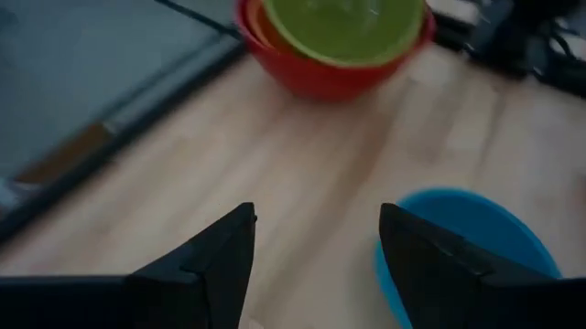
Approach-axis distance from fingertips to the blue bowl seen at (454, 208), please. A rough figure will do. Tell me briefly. Roughly 17 centimeters.
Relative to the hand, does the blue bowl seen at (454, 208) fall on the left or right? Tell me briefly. Right, as far as I can tell.
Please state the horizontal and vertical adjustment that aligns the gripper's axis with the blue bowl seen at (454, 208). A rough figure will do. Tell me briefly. Move 15 centimeters to the right and 9 centimeters down.
